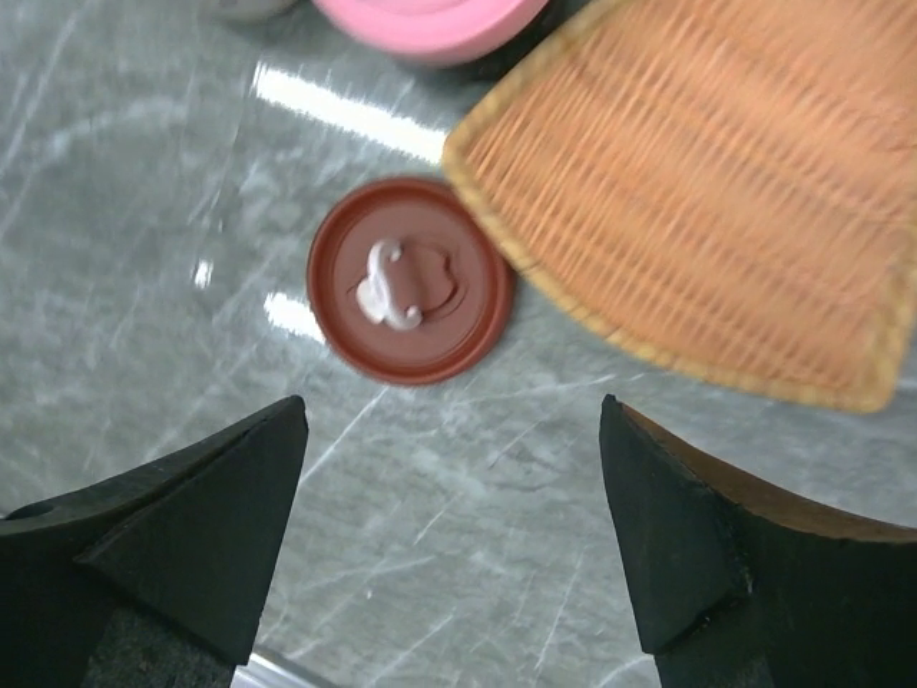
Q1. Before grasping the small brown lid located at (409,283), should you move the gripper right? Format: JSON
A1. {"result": false}

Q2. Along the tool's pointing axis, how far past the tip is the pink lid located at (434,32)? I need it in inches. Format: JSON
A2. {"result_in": 6.3}

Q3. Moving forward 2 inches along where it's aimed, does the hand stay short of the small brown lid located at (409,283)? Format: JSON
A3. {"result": true}

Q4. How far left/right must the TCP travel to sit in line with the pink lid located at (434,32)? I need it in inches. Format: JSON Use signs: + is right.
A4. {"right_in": -0.4}

